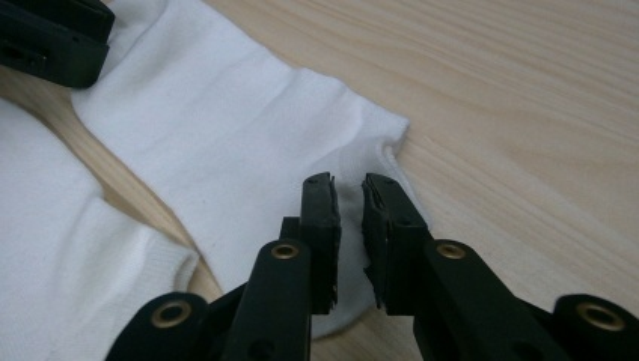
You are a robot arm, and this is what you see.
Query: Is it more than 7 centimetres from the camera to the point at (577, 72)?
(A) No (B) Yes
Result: B
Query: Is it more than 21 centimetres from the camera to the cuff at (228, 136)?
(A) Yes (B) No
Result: B
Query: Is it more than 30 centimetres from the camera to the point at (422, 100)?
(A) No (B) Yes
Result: A
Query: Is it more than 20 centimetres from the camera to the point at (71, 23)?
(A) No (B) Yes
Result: A
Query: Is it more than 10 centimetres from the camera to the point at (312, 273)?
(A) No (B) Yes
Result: A
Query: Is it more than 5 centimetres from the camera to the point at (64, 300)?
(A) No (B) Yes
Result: B
